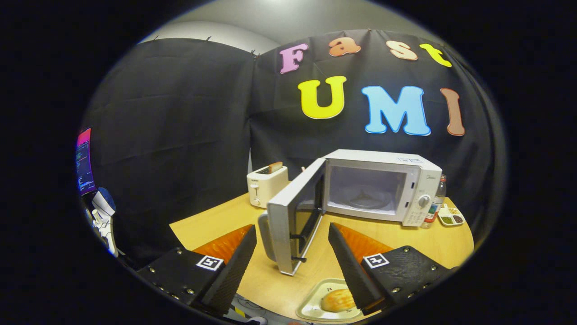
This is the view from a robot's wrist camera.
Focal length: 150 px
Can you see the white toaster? Yes
